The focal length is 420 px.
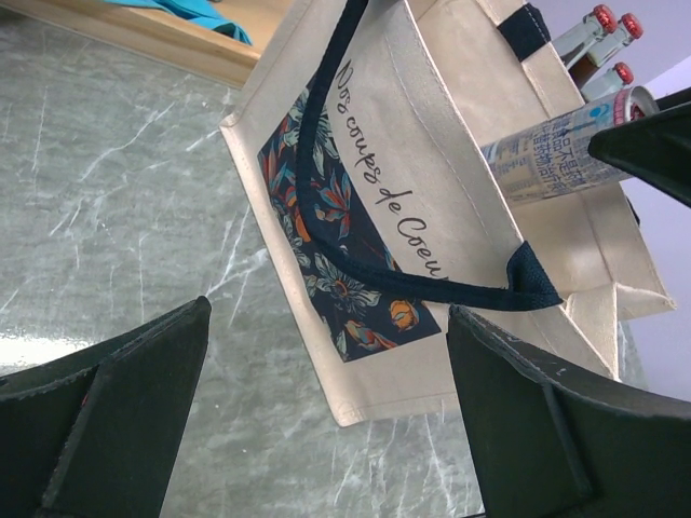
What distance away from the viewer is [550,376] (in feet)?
0.272

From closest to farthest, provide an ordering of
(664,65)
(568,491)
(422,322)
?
(568,491)
(422,322)
(664,65)

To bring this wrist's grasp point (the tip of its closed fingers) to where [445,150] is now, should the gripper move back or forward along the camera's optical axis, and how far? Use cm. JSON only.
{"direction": "forward", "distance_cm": 7.9}

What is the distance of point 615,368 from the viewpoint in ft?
0.711

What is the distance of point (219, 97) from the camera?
47.2 cm

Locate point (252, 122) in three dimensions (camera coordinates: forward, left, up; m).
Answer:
(0.430, 0.094, 0.142)

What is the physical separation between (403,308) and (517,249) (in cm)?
11.3

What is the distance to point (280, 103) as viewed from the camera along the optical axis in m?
0.385

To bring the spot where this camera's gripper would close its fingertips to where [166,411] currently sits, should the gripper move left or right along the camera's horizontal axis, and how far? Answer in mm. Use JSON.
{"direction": "left", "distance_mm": 43}

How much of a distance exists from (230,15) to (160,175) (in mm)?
251

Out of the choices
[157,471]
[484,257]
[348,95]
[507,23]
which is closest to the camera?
[157,471]

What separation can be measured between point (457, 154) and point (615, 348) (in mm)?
135

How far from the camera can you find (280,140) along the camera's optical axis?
39.4 centimetres

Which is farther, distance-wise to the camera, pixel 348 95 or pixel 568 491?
pixel 348 95

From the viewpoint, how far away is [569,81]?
0.345 m

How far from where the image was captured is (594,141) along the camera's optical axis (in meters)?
0.237

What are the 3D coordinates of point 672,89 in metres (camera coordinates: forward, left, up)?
(0.805, -0.632, 0.333)

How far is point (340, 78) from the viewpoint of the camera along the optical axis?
0.934 ft

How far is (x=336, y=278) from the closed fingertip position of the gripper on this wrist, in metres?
0.214

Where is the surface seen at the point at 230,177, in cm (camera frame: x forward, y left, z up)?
(44.3, 11.9, 8.8)

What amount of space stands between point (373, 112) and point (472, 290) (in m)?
0.123

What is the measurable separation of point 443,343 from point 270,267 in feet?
0.671

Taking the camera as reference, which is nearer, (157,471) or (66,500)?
(66,500)

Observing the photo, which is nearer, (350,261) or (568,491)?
(568,491)

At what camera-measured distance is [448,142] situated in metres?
0.225

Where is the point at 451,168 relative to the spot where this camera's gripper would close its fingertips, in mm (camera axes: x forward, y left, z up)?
(81, -65, 68)

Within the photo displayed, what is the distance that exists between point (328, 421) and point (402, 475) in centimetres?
9.9
